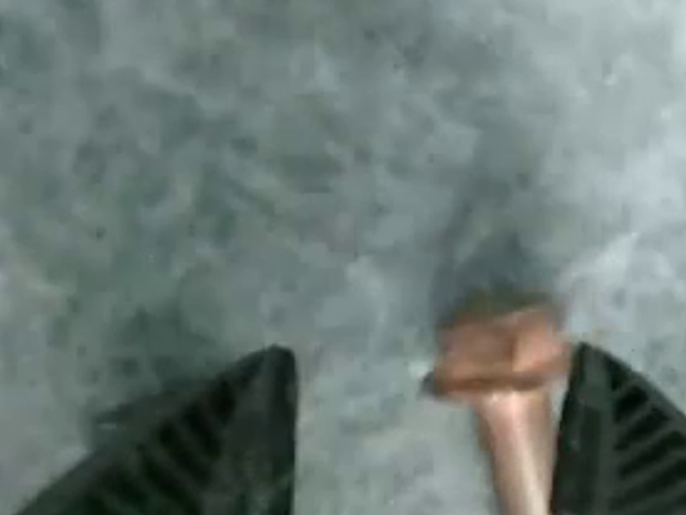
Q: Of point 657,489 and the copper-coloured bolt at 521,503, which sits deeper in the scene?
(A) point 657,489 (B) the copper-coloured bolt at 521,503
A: B
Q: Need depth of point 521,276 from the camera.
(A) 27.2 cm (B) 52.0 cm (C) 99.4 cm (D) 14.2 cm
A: D
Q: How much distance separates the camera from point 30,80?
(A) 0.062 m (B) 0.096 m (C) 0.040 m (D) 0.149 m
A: D
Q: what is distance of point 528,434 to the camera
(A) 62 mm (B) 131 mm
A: B
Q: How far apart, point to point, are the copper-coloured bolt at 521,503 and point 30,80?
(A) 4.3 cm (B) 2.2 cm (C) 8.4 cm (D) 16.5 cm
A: C
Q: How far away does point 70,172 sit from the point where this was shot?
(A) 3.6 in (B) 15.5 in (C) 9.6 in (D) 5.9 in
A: D
